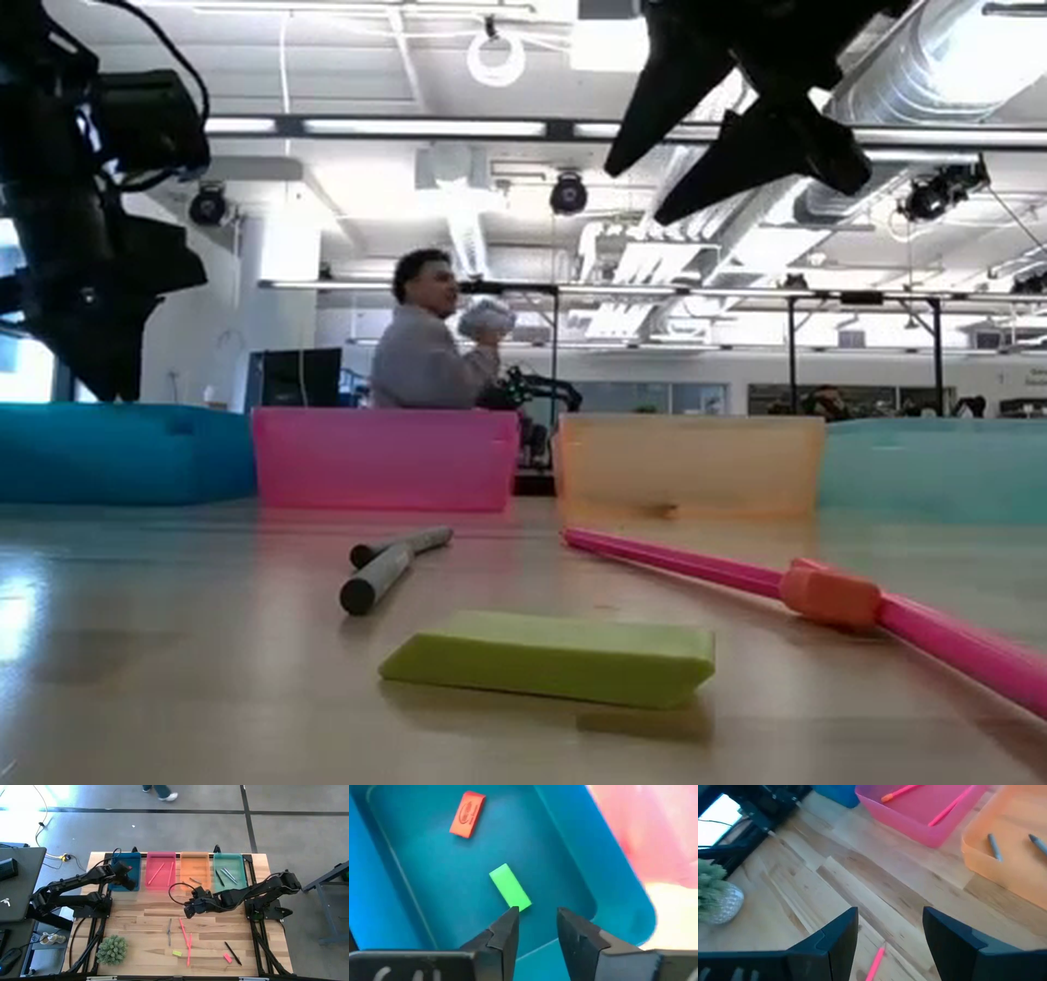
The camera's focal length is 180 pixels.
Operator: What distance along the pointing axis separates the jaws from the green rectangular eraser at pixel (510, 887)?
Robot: 0.066 meters
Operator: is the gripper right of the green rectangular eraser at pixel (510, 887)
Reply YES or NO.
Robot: YES
